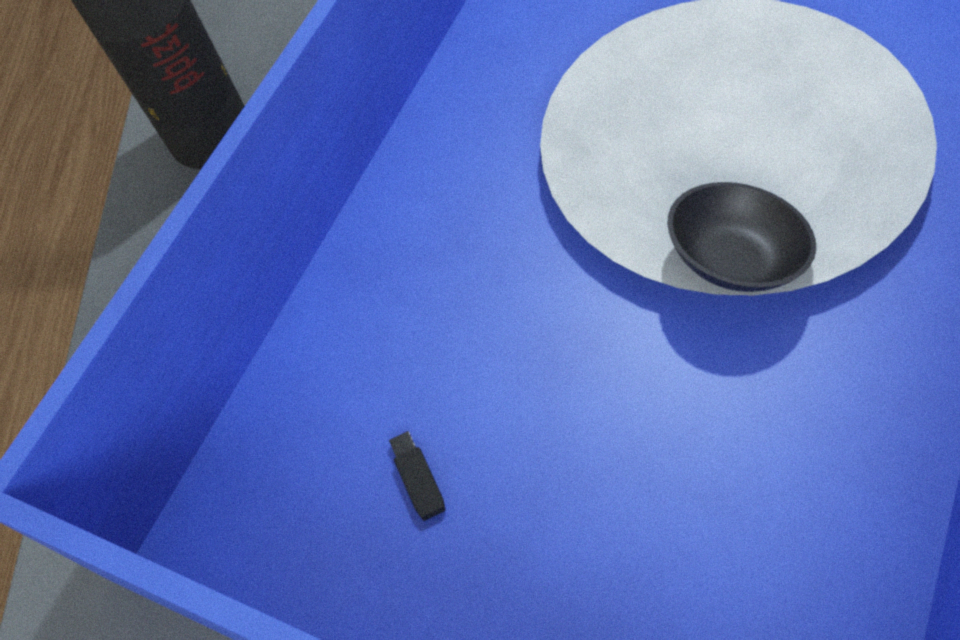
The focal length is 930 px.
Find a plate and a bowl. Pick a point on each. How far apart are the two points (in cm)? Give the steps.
Plate: at (738, 122), depth ≈ 58.3 cm
Bowl: at (741, 236), depth ≈ 52.8 cm
Difference in the image plane ≈ 7.7 cm
Depth difference = 58.3 - 52.8 = 5.5 cm
Straight-line distance = sqrt(difference in the image plane^2 + depth difference^2) = sqrt(7.7^2 + 5.5^2) = 9.5 cm
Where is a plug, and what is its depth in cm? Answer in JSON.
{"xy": [417, 477], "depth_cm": 49.0}
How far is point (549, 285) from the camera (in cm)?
54.8
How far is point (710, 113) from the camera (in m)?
0.589
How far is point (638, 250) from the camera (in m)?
0.534
